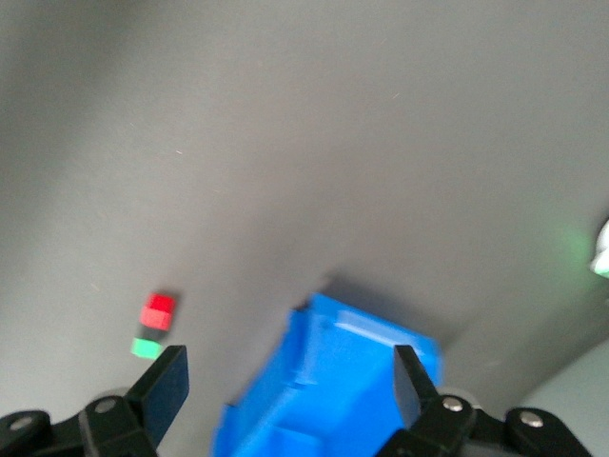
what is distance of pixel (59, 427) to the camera 10.7 centimeters
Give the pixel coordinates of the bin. (332, 382)
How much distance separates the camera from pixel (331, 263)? 58.7 centimeters
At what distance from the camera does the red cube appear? 56.5 centimeters
